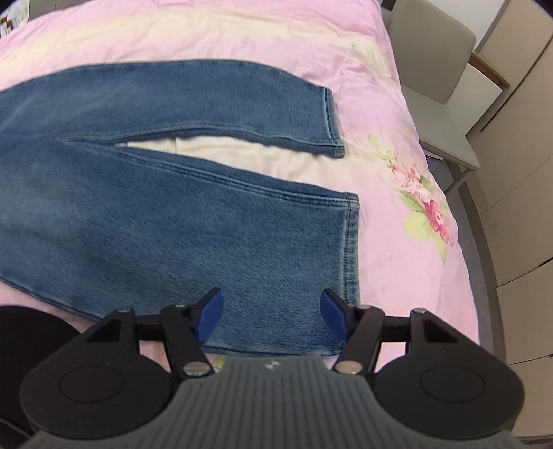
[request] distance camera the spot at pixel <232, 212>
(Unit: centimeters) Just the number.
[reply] 24
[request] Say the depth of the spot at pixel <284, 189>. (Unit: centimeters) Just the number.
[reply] 26
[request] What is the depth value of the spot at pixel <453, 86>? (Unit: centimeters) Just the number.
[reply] 77
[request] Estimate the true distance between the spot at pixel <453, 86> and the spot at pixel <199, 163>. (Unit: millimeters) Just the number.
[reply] 1130
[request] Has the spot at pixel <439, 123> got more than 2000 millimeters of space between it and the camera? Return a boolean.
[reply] False
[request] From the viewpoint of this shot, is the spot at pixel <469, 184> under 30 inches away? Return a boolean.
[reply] False
